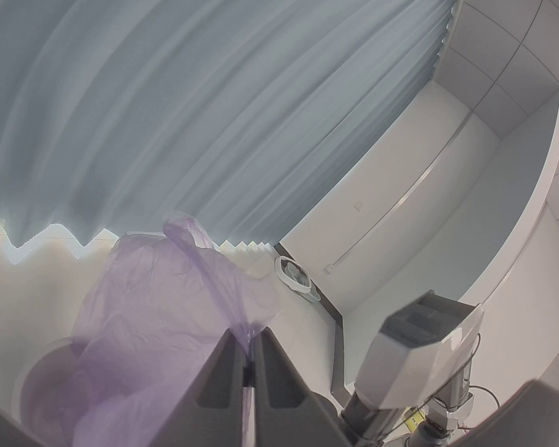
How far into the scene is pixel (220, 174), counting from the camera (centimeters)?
74.9 cm
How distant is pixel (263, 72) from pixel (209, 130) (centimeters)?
24.5 cm
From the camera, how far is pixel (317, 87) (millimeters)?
720 mm
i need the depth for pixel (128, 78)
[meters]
0.313 m
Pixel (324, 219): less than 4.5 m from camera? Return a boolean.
True
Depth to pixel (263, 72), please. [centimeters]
53.2 cm
